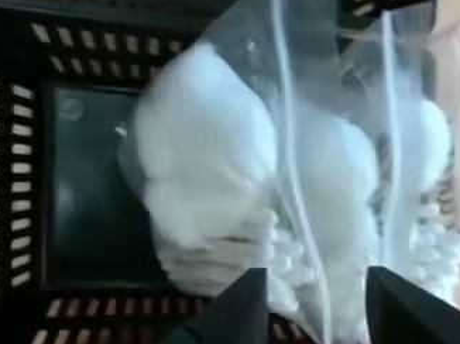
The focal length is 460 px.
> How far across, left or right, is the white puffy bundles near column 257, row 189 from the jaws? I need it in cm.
1.7 centimeters left.
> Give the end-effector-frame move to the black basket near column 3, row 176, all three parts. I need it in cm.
10.4 centimeters left, 1.4 centimeters up and 5.3 centimeters forward.
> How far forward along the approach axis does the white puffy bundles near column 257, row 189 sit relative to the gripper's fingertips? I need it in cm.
3.3 centimeters.
